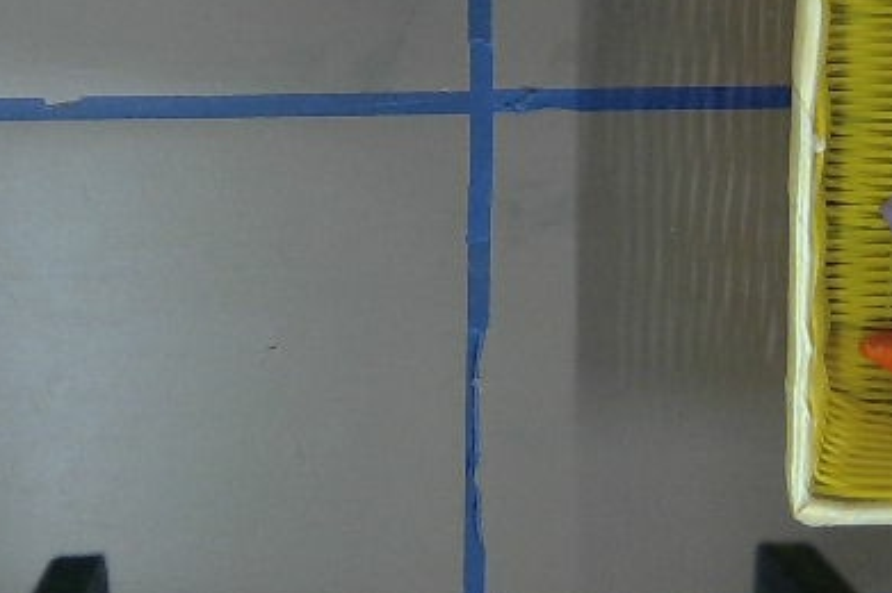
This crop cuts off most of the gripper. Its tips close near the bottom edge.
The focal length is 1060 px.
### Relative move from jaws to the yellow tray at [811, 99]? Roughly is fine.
right by 155 mm, then up by 68 mm, then forward by 235 mm

